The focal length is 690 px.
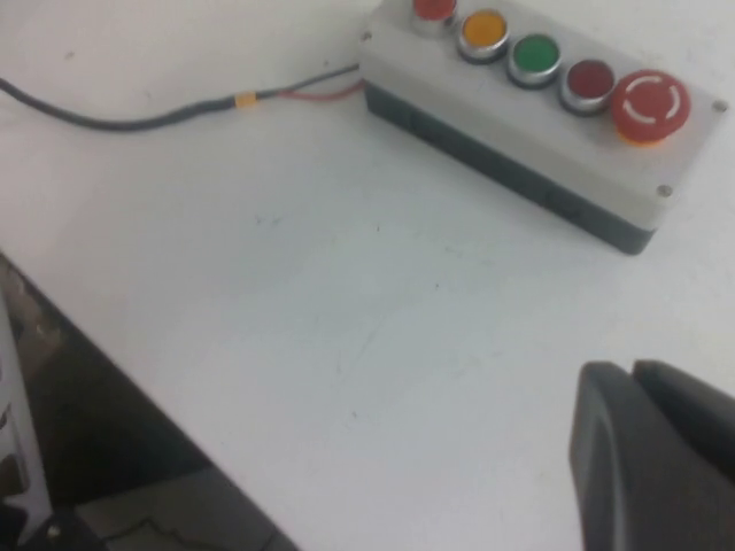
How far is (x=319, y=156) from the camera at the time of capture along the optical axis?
45.8 centimetres

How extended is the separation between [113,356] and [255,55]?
229 millimetres

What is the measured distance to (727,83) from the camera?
0.44 meters

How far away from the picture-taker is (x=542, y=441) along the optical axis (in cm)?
37.8

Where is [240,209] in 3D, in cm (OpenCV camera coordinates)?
(-7.7, -4.8, 45.3)

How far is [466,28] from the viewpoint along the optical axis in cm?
38.3

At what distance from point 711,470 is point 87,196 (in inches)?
18.47

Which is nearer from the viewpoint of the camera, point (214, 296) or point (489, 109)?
point (489, 109)

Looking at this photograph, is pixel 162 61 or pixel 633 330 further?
pixel 162 61

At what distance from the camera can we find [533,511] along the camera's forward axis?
0.37 m

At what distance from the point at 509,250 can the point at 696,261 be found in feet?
0.34

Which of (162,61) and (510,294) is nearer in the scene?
(510,294)

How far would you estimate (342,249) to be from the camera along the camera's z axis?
0.43 m

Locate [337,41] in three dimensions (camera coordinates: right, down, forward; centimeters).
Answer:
(-1.5, -16.9, 48.6)

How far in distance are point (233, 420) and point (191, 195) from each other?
15.4 centimetres

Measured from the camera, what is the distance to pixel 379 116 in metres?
0.46

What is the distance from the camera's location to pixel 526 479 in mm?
372
